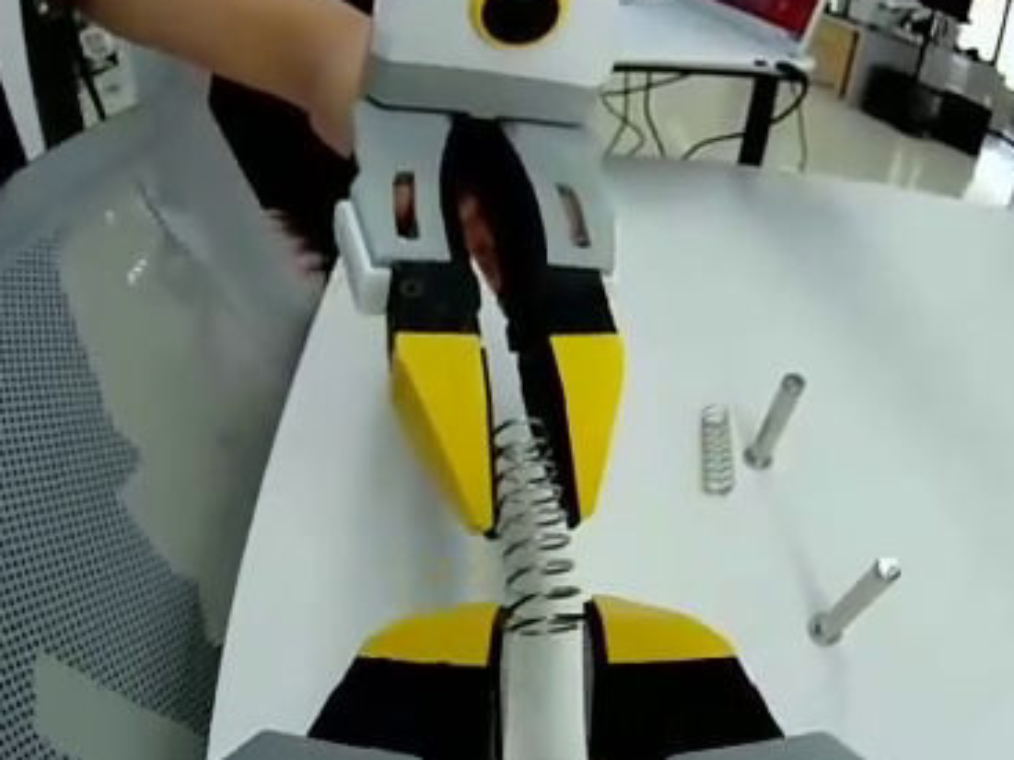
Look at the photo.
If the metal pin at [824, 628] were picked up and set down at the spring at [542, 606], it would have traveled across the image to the left.
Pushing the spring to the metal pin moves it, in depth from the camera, farther
